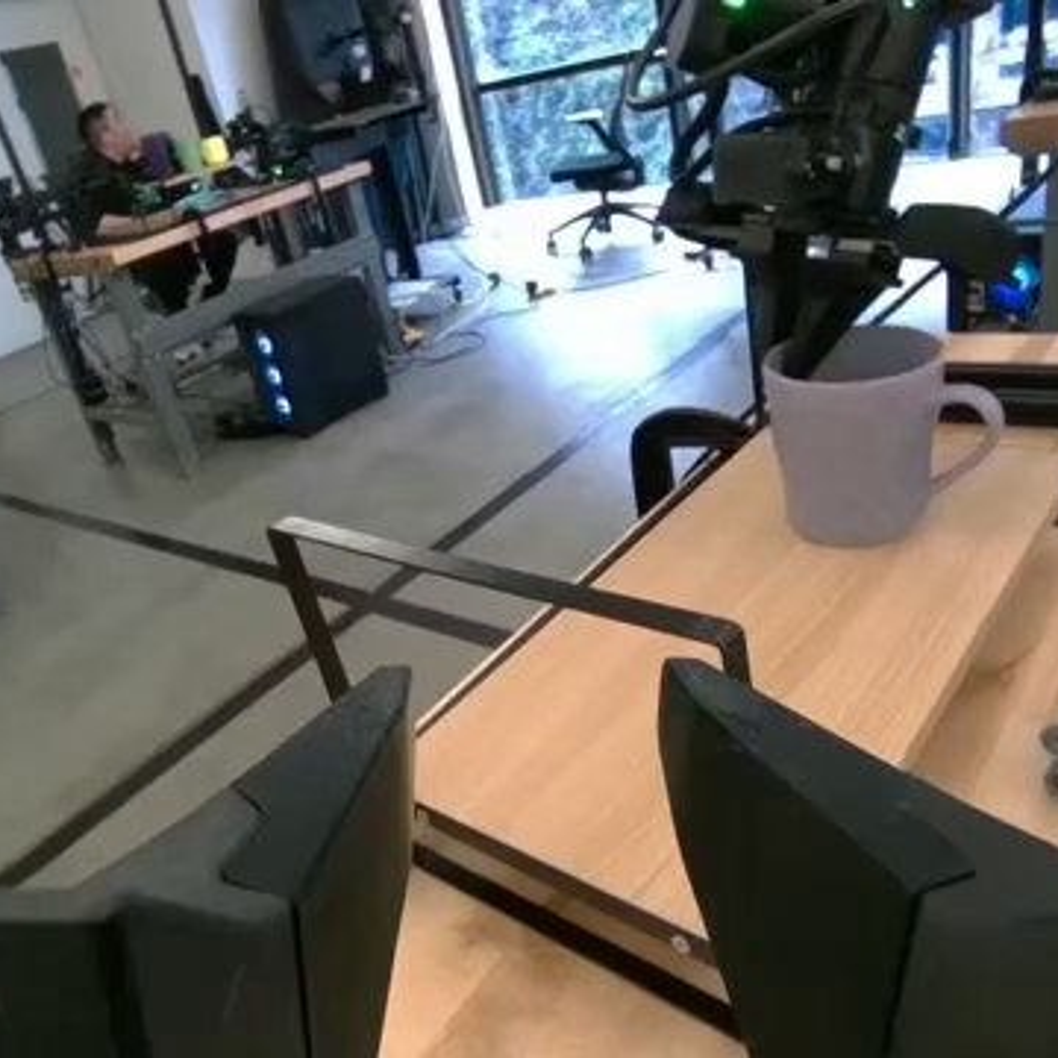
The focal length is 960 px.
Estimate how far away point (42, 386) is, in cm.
515.8
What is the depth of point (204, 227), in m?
3.262
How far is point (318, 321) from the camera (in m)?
3.492
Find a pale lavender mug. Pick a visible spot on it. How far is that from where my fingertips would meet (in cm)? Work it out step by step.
Where the fingertips would meet: pixel (533, 705), depth ≈ 11.0 cm
Pale lavender mug: pixel (856, 412), depth ≈ 47.9 cm
Forward = object depth - fingertip depth = 47.9 - 11.0 = 36.9 cm
Right of the fingertips ≈ 19.8 cm
Down from the fingertips ≈ -8.3 cm
Total distance = √(forward² + right² + down²) = √(36.9² + 19.8² + (-8.3)²) = 42.7 cm
